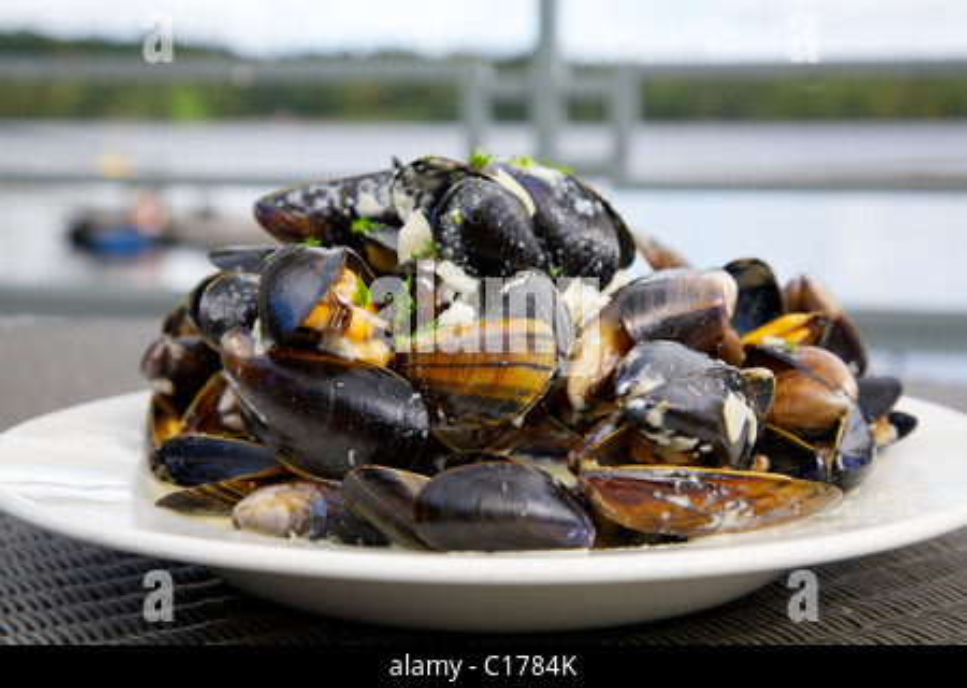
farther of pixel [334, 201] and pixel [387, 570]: pixel [334, 201]
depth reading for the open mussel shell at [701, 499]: 15 in
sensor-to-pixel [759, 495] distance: 15 in
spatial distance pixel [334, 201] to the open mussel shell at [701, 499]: 6 in
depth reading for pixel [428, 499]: 14 in
